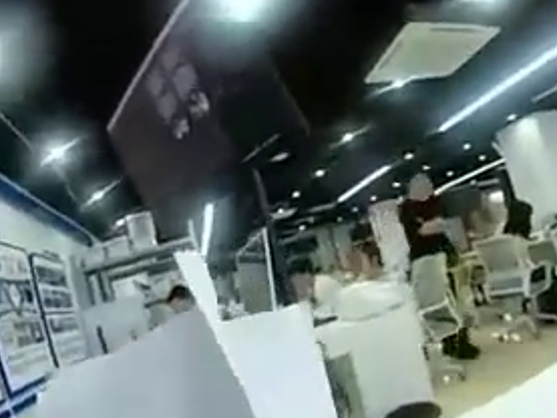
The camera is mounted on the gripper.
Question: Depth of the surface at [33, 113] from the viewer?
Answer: Looks like 2907 millimeters.

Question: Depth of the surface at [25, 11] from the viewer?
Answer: Looks like 1958 millimeters.

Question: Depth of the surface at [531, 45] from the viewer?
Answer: Looks like 3492 millimeters.

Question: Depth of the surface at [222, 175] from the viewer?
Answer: Looks like 822 millimeters.

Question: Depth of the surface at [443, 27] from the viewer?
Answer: Looks like 2722 millimeters.

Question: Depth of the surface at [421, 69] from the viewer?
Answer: Looks like 3426 millimeters.

